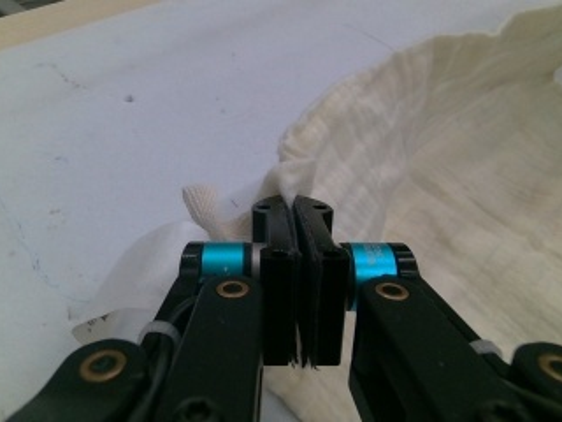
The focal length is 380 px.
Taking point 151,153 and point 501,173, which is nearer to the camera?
point 151,153

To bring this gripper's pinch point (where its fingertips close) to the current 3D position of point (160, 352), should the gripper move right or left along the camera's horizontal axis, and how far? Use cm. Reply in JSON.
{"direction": "left", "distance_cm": 2.0}

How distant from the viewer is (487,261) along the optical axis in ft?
0.650

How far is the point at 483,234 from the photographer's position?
20.8cm

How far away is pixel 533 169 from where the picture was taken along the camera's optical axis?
24.3 centimetres

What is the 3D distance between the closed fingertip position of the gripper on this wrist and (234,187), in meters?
0.092

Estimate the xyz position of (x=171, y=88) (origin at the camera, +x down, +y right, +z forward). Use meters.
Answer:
(-0.079, -0.071, 0.241)

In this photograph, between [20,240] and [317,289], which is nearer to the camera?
[317,289]

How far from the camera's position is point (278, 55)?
0.280 meters

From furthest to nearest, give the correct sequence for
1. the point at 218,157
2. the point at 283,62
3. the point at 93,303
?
the point at 283,62 > the point at 218,157 > the point at 93,303

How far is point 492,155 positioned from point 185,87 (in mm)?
197

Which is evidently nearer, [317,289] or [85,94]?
[317,289]

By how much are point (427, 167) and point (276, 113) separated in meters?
0.096

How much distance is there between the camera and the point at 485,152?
243 mm

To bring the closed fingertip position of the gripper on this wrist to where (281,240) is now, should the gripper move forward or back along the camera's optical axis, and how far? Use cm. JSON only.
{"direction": "back", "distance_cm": 2.6}

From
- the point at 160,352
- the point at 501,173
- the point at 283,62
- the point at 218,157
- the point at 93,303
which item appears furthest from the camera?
the point at 283,62

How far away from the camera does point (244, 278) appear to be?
73 millimetres

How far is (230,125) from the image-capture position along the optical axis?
22.8 centimetres

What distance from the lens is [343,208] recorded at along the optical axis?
0.167 metres

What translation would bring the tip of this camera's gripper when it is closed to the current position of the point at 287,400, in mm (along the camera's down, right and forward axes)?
(64, 2, 31)

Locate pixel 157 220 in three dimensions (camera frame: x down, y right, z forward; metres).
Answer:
(0.005, -0.060, 0.181)

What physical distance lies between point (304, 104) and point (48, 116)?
0.513 ft

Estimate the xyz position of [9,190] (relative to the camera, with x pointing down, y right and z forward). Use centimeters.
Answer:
(-1.0, -13.5, 17.9)

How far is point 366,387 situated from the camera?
0.071 meters

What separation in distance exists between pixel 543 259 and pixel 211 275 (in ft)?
0.630

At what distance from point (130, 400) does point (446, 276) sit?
171 millimetres

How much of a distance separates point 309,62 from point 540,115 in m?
0.161
